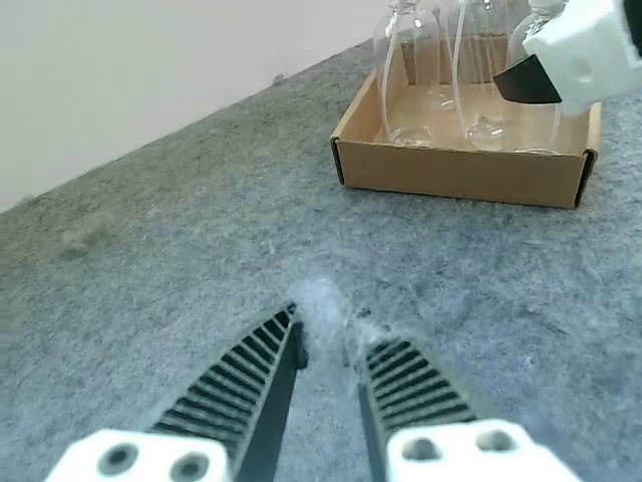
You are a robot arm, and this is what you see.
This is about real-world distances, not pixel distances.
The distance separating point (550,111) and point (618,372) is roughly 21.4 centimeters.
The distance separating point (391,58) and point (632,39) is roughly 17.4 centimeters.
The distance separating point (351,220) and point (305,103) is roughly 18.1 centimeters.
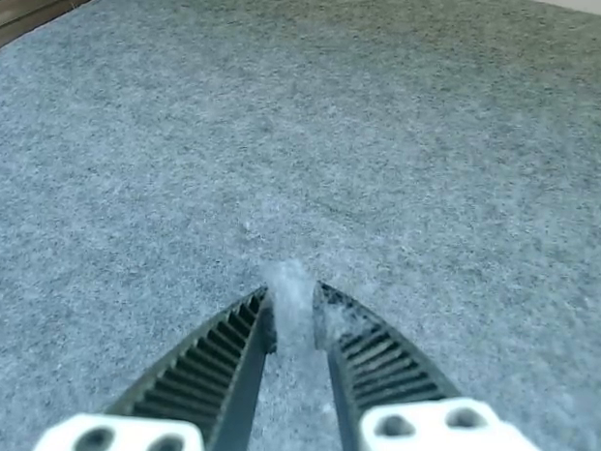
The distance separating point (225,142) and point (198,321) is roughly 13.5 centimeters.
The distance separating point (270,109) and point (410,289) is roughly 17.3 centimeters.
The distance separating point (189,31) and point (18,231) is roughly 23.6 centimeters.
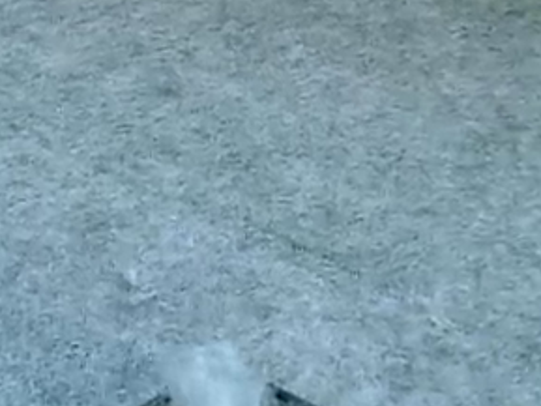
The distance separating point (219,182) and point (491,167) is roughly 8.8 centimeters.
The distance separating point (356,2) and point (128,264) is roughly 15.2 centimeters.
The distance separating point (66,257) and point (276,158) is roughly 7.7 centimeters.
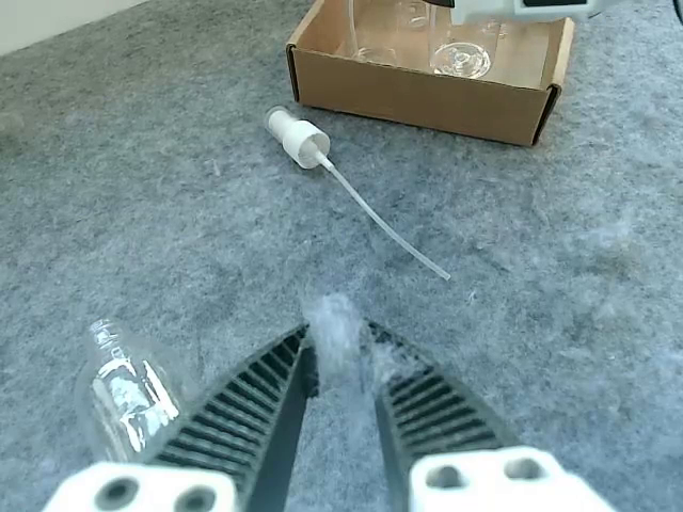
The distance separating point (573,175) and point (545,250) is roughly 5.5 centimeters.
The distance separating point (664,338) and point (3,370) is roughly 29.6 centimeters.
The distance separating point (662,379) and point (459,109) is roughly 16.5 centimeters.
